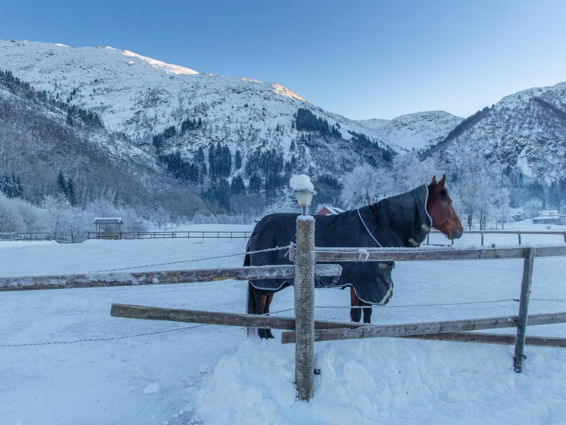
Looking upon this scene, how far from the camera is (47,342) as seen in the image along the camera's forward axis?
4.03 meters

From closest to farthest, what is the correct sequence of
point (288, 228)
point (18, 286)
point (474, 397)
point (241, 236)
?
point (18, 286) < point (474, 397) < point (288, 228) < point (241, 236)

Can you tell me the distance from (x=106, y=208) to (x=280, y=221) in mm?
65184

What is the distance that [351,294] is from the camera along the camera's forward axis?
3.40 meters

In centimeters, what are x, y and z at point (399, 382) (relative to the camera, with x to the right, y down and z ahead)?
(101, 147, 266)

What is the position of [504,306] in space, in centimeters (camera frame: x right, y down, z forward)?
(427, 182, 598)

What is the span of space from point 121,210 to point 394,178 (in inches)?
2145

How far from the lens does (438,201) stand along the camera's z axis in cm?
386

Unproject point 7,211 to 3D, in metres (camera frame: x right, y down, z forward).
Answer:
(-32.51, -0.09, 35.57)

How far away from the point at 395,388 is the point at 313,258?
1.32 metres

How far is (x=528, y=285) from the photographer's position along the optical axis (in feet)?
9.53

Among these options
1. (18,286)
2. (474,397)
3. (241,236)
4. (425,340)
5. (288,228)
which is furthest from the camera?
(241,236)

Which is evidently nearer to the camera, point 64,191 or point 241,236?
point 241,236

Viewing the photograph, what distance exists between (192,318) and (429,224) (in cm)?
281

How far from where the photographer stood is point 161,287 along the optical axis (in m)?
7.63

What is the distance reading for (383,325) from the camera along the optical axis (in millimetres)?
2783

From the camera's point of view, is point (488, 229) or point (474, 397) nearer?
point (474, 397)

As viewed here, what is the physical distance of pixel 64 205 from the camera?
45625 millimetres

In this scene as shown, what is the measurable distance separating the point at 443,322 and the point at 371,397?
1.01 metres

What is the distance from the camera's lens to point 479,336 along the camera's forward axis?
10.0ft

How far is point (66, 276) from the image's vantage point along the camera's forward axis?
225 centimetres

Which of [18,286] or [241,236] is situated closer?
[18,286]

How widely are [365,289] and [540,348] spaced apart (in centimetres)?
183
